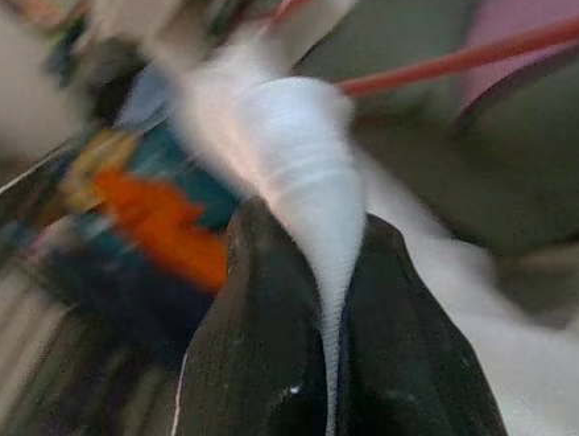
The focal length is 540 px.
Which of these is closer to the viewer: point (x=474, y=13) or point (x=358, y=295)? point (x=358, y=295)
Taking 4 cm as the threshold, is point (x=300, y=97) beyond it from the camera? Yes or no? yes
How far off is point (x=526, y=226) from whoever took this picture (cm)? 93.8
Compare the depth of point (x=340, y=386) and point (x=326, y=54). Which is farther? point (x=326, y=54)
